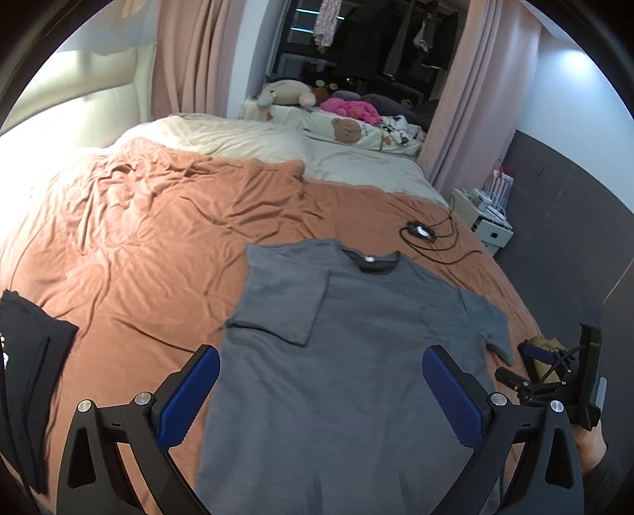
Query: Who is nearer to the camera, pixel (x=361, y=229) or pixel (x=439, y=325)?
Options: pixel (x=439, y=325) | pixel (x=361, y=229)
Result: pixel (x=439, y=325)
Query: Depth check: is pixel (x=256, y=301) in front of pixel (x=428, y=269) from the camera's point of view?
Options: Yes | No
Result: Yes
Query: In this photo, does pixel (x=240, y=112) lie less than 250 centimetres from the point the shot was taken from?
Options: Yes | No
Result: Yes
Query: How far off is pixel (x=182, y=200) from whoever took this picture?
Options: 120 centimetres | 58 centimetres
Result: 58 centimetres
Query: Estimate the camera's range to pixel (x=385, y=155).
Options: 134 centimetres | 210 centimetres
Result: 134 centimetres
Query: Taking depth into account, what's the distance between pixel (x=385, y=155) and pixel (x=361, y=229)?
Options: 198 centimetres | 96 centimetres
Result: 96 centimetres
